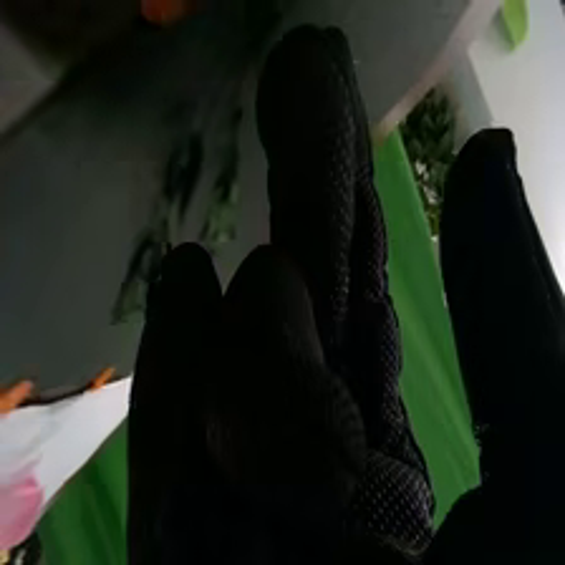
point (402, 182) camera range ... 140.1 centimetres
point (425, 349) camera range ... 143.9 centimetres
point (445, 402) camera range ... 142.2 centimetres
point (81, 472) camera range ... 130.6 centimetres
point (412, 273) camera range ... 143.2 centimetres
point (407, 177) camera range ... 139.6 centimetres
